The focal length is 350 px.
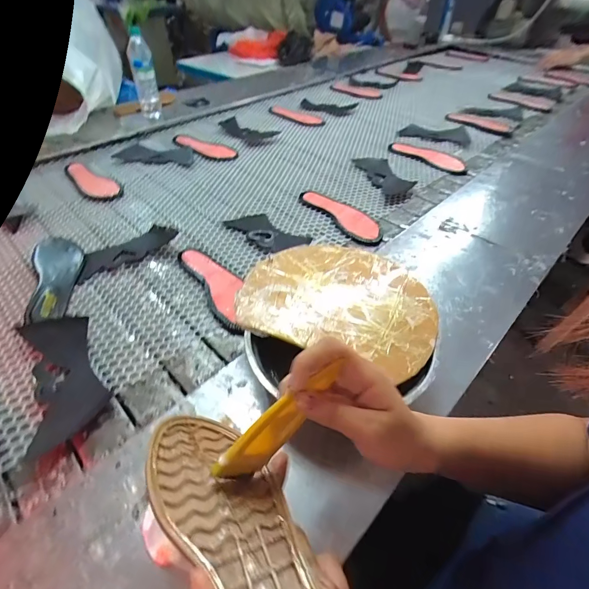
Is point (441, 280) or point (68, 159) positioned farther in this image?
point (68, 159)

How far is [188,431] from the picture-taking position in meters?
0.299

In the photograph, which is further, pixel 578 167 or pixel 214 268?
pixel 578 167

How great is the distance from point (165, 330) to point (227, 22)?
85.44 inches

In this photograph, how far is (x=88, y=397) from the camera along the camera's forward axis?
0.442m

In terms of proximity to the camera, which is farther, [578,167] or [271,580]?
[578,167]

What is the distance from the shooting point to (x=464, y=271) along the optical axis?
579 millimetres

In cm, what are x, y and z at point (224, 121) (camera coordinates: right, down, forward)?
(-21.3, -52.7, 104.9)

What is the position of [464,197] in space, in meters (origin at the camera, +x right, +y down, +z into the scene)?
(0.374, -0.214, 0.765)

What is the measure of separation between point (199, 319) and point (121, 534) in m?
0.288

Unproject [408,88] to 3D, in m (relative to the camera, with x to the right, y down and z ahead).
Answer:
(0.457, -0.829, 1.398)

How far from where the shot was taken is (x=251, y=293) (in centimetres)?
44.8

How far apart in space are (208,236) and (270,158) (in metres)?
0.383

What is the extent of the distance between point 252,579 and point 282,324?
243 mm

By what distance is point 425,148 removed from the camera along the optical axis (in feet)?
3.237

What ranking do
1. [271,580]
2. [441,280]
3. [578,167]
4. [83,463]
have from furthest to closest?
[578,167], [441,280], [83,463], [271,580]

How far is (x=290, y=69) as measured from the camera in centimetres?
169.5

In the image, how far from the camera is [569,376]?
49.89 inches

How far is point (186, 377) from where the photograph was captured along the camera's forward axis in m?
0.468

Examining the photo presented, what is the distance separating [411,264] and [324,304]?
0.235 meters

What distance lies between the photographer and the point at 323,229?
27.91 inches

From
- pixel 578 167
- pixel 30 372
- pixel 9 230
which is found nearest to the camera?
pixel 30 372

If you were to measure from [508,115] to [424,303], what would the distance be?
1118mm
